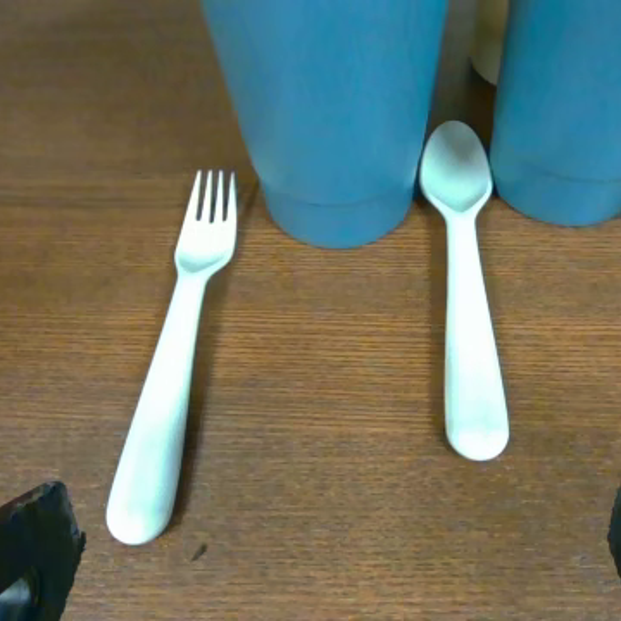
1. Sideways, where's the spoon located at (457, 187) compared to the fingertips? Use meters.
It's 0.05 m to the right.
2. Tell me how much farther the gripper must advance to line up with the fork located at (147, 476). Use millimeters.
About 75 mm.
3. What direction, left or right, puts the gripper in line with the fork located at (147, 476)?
left
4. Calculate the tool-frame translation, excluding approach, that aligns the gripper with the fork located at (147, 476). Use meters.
Move 0.07 m to the left and 0.06 m down.
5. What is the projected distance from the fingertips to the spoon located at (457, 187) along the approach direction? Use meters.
0.18 m from the fingertips.
